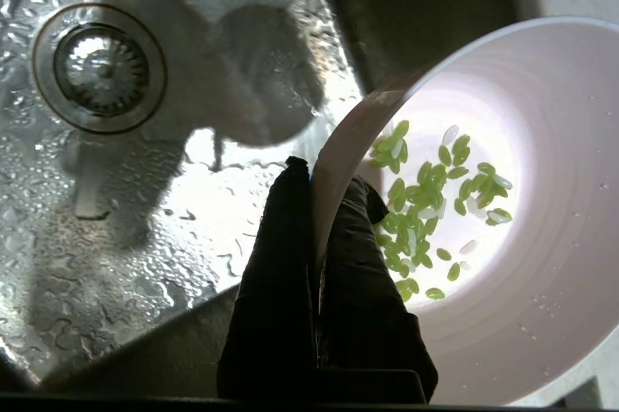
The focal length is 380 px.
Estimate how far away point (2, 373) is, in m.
0.41
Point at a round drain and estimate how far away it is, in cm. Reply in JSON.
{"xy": [98, 59], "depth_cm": 34.7}
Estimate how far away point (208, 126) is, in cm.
38.7
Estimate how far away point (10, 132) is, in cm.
34.5
